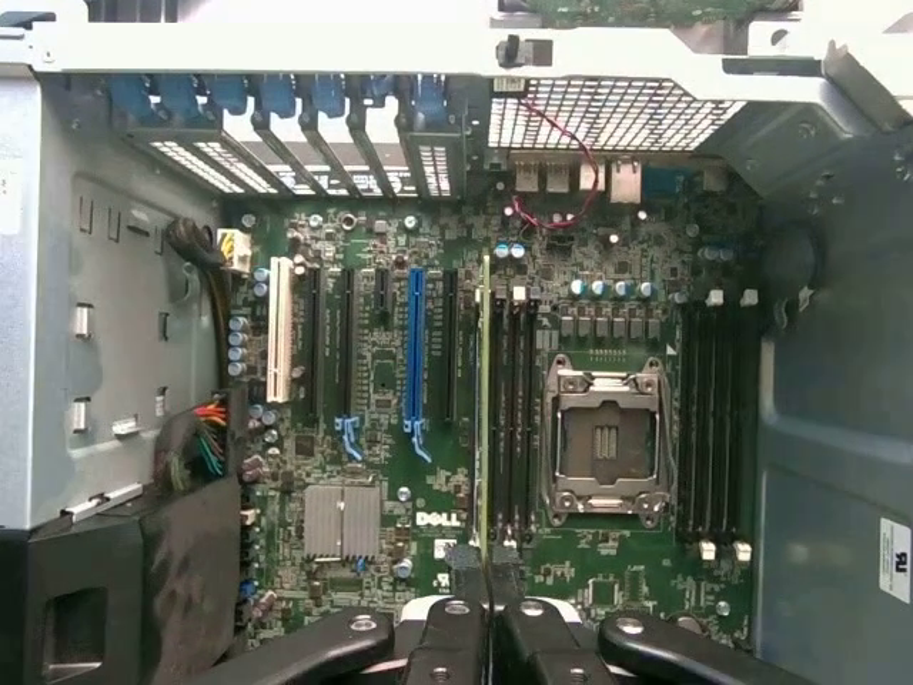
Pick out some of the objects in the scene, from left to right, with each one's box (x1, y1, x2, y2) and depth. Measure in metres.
black cable bundle: [164, 217, 230, 387], 0.284 m
green circuit board: [228, 168, 759, 644], 0.336 m

